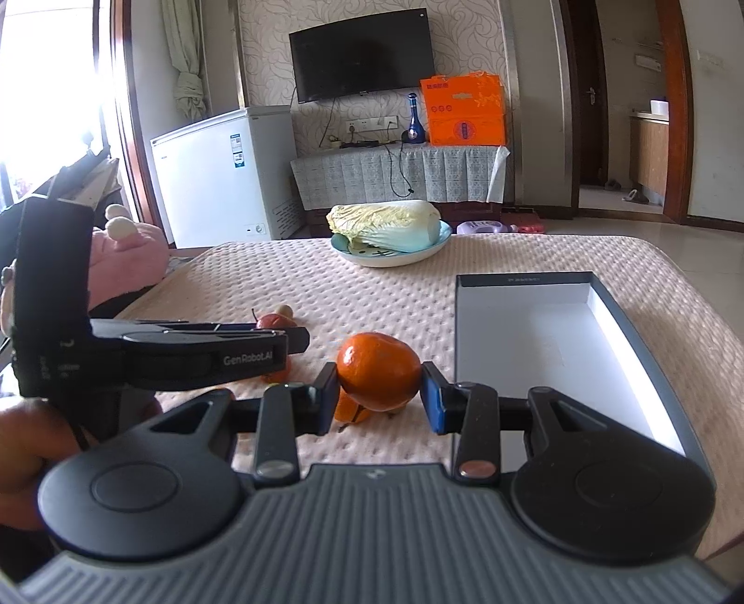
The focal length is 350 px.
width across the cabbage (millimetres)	75
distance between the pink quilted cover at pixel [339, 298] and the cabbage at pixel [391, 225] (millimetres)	150
